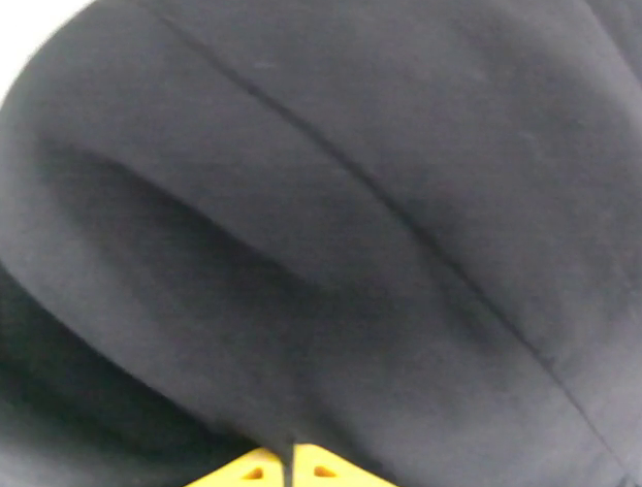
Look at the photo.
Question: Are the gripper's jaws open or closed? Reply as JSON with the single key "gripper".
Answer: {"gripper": "closed"}

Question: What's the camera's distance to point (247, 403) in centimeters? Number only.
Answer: 10.7

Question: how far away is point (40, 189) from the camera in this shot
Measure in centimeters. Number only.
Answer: 9.1

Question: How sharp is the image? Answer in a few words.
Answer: Rather soft and slightly blurry.

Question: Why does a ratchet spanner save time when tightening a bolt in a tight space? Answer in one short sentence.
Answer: It can be swung back and forth without being lifted off the bolt.

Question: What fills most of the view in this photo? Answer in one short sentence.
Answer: Dark, softly folded fabric with a seam running across it fills most of the view.

